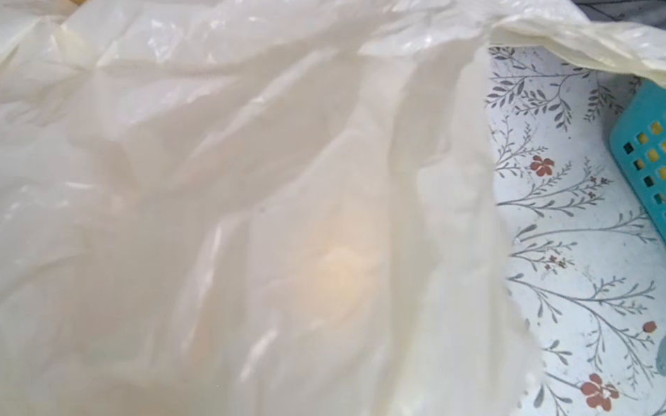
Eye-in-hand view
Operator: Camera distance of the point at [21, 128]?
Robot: 12.5 cm
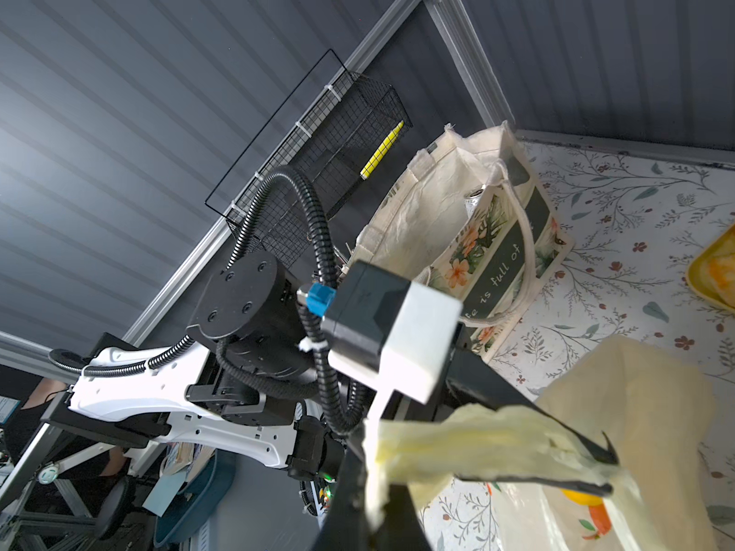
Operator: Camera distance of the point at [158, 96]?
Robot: 52.0 cm
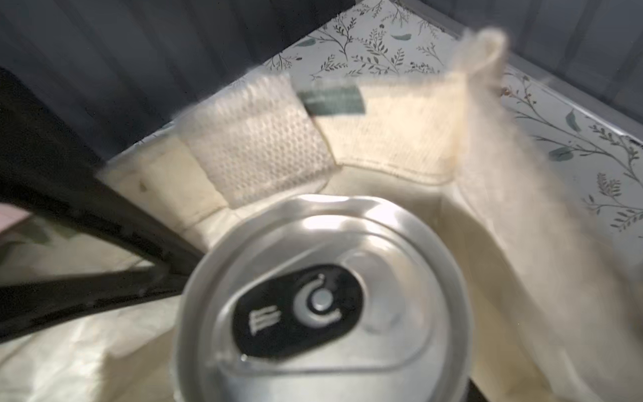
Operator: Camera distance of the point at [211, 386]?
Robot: 6.4 cm
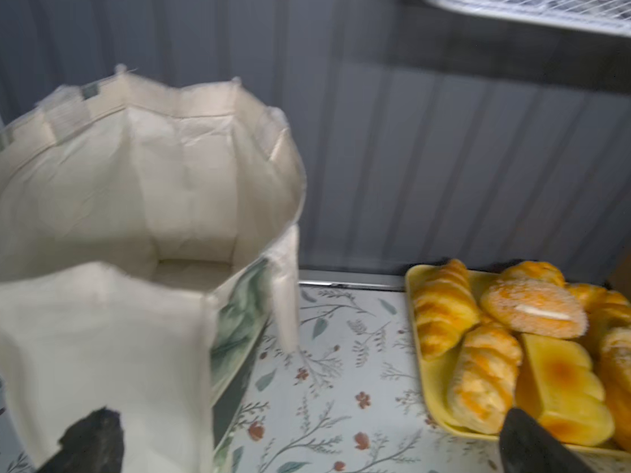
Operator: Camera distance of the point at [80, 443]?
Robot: 8.3 cm
